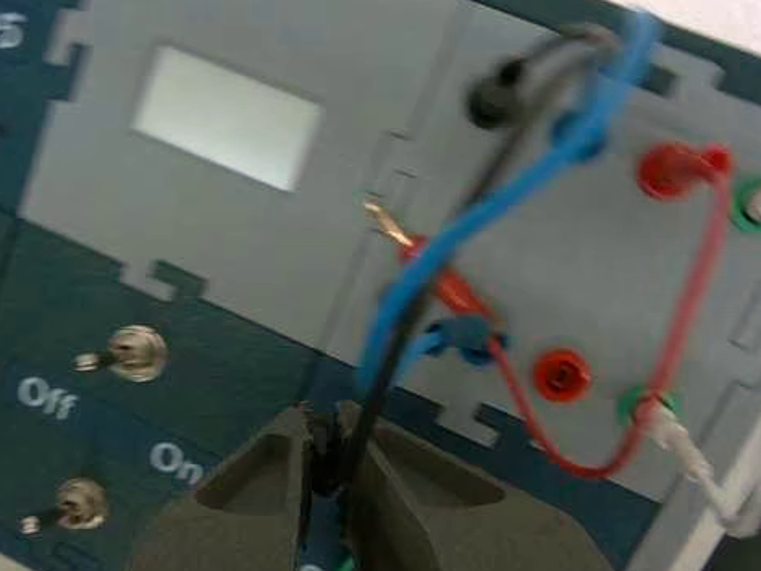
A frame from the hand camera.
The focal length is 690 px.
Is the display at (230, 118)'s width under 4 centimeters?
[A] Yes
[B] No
[A]
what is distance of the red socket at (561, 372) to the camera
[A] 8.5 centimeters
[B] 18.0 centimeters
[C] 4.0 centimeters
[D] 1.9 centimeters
[B]
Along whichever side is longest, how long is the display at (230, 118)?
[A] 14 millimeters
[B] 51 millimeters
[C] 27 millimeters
[B]
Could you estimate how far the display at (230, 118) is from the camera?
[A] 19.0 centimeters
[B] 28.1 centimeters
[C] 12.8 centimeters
[A]
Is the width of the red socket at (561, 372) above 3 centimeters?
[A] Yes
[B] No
[B]
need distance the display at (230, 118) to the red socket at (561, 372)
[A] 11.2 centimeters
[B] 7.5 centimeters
[A]
